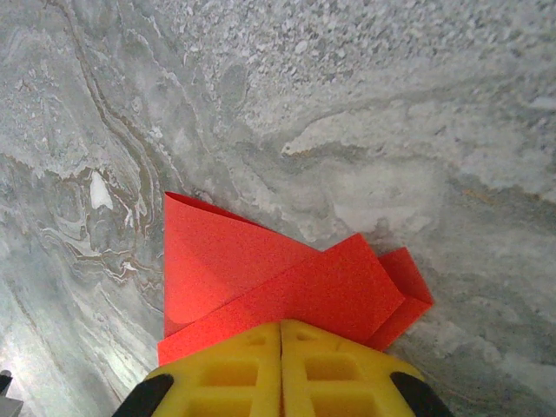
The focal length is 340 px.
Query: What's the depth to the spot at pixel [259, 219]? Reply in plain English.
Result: The spot at pixel [259, 219] sits about 3.7 inches away.
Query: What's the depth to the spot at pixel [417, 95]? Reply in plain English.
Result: The spot at pixel [417, 95] sits about 2.5 inches away.
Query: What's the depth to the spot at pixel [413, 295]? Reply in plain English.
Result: The spot at pixel [413, 295] sits about 2.7 inches away.
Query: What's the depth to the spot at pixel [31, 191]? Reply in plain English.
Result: The spot at pixel [31, 191] sits about 8.5 inches away.
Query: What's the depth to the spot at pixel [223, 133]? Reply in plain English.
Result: The spot at pixel [223, 133] sits about 3.9 inches away.
